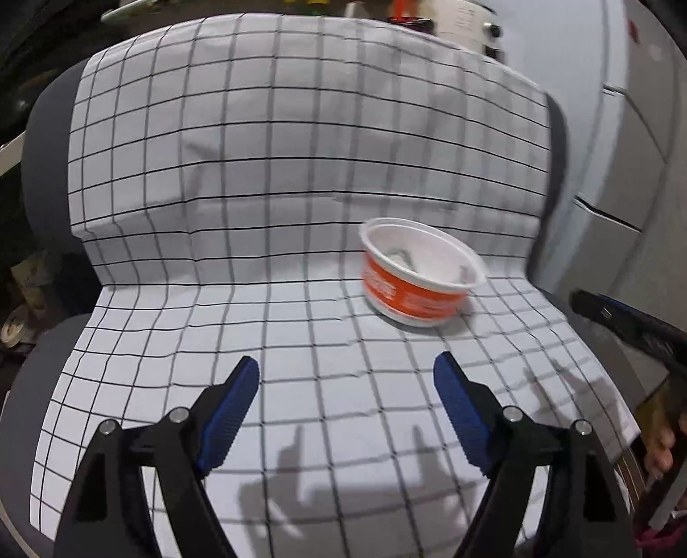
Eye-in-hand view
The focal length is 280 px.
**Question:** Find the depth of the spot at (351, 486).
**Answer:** 14.7 cm

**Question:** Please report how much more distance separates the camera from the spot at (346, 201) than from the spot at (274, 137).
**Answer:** 6.3 cm

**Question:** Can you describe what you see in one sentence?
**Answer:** Between my two gripper fingers' reach is a white cloth with a dark grid pattern draped over what looks like a grey seat, with an orange-and-white tub resting on it and part of a hand holding a dark tool-like object at the right edge.

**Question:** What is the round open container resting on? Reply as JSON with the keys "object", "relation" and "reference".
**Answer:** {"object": "orange-and-white tub", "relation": "on", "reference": "white grid-pattern cloth"}

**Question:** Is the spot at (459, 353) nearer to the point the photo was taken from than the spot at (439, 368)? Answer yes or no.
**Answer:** no

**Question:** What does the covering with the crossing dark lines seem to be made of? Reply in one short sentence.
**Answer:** It seems to be made of fabric.

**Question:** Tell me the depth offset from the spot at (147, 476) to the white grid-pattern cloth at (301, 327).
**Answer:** 14.9 cm

